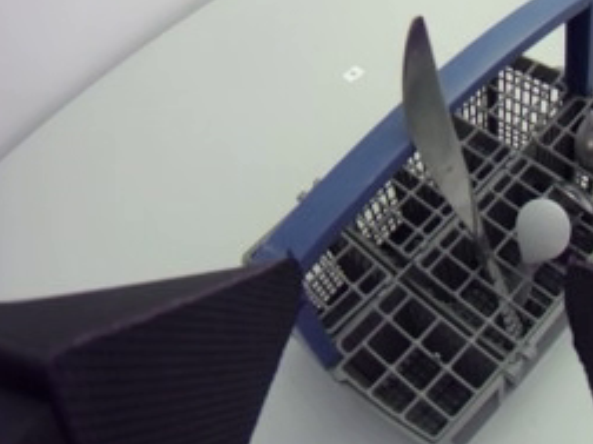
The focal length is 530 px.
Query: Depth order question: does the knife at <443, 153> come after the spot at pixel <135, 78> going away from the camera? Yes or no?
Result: No
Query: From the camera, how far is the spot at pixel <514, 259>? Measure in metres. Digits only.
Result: 0.257
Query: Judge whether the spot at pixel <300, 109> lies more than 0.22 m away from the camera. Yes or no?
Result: Yes
